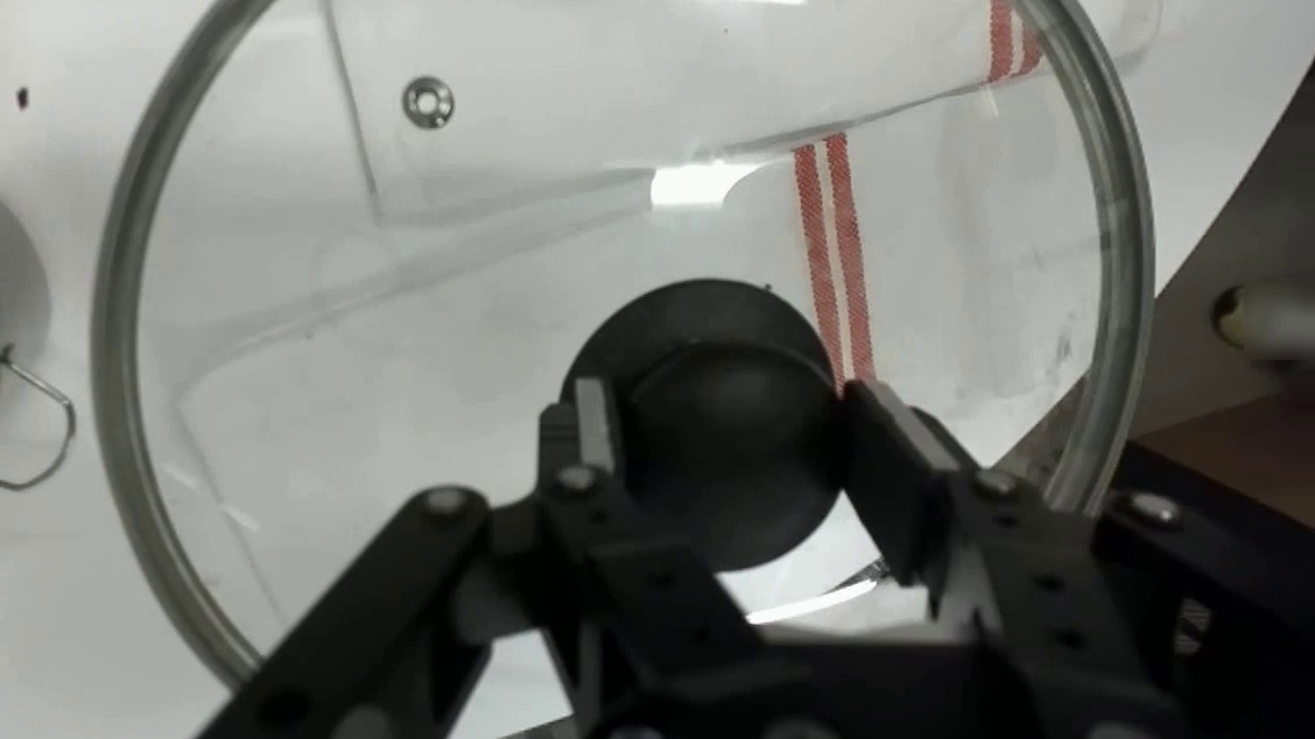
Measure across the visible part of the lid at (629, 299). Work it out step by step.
Real size ~ 24.8 cm
Edges: (97, 299), (1150, 299)
Size in pixels = 1150 - 97 = 1053 px
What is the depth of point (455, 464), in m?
0.341
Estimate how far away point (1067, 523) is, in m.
0.122
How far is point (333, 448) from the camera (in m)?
0.326
